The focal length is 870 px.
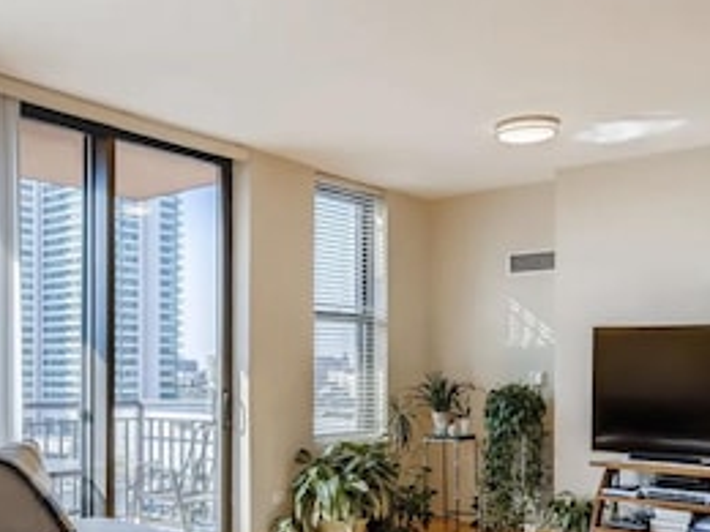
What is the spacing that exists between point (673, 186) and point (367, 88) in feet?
7.81

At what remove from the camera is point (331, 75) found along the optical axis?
4.11 m

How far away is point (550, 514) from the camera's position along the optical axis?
5.89m

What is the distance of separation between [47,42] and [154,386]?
205 centimetres

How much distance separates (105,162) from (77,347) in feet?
3.23

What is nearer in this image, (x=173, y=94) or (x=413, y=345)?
(x=173, y=94)

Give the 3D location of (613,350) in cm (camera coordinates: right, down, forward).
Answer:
(155, 53, 542)

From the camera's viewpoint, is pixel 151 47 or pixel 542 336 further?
pixel 542 336

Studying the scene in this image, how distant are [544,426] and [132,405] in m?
2.95

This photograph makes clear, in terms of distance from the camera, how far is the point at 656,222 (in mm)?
5720

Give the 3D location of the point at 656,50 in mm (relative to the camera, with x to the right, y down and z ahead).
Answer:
(1246, -883, 3899)

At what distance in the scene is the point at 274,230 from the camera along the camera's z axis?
18.1 ft

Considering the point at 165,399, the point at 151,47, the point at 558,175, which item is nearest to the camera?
the point at 151,47

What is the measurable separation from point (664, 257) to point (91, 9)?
3.86 meters

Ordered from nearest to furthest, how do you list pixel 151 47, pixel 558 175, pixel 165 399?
pixel 151 47, pixel 165 399, pixel 558 175

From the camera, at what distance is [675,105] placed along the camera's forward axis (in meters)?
4.71

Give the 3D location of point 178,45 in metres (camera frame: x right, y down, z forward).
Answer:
(-0.75, -0.91, 3.69)

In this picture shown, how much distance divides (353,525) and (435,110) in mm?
2499

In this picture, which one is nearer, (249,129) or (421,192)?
(249,129)

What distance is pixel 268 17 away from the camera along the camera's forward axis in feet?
11.3

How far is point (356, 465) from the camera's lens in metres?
5.35

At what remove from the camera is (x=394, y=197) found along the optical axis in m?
6.74

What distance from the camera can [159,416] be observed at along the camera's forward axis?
16.2 feet
